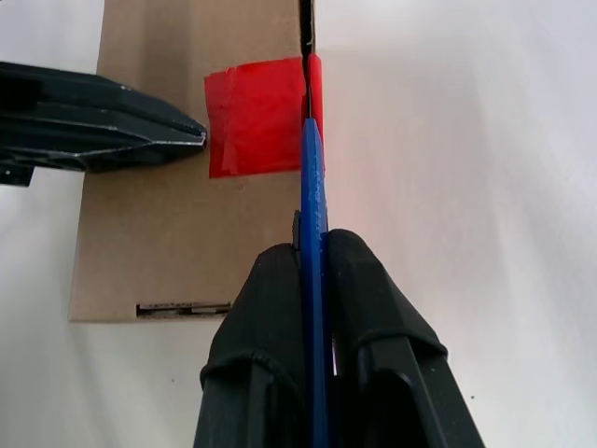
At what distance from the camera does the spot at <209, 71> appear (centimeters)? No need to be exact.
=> 14 centimeters
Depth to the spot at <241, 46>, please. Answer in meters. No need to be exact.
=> 0.14 meters
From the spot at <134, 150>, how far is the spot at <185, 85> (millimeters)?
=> 35 millimeters
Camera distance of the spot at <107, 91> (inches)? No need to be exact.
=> 5 inches
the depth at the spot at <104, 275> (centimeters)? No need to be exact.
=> 12 centimeters
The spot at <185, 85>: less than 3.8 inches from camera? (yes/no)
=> No
